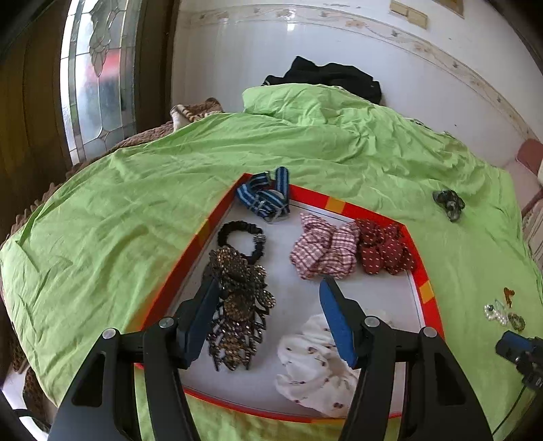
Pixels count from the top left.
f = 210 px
From the viewpoint of this photo, the checked scrunchie @ x=323, y=251 is 18.7 cm away.
Looking through the camera, pixel x=265, y=121 is about 49.9 cm away.
The distance between the camera and the white scrunchie @ x=313, y=366 comes out to 11.3 cm.
Along the camera's viewing axis, pixel x=261, y=249 is 21.3 cm out.
As the crow flies, the checked scrunchie @ x=323, y=251 to the red-rimmed white tray @ x=343, y=205 is 12.8 cm.
